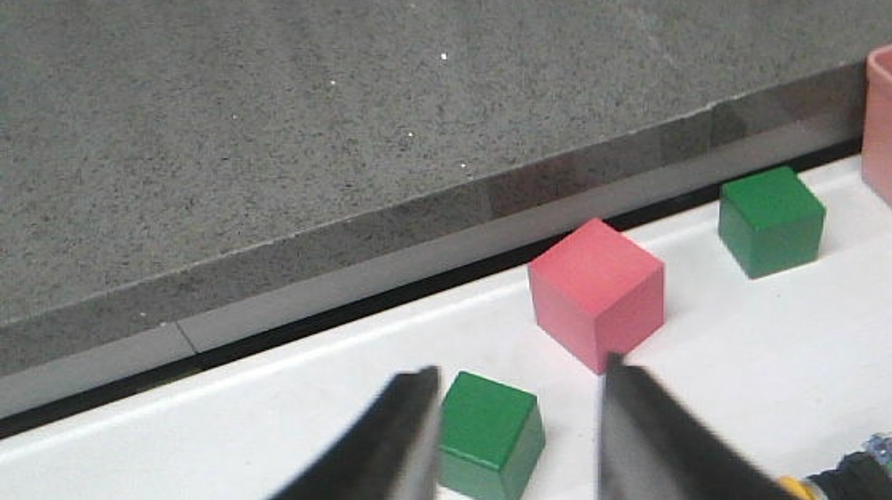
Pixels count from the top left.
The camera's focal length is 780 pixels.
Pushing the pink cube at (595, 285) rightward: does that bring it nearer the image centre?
no
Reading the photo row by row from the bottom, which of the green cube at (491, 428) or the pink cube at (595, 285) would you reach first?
the green cube
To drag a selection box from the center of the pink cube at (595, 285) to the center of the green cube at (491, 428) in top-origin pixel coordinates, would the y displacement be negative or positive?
positive
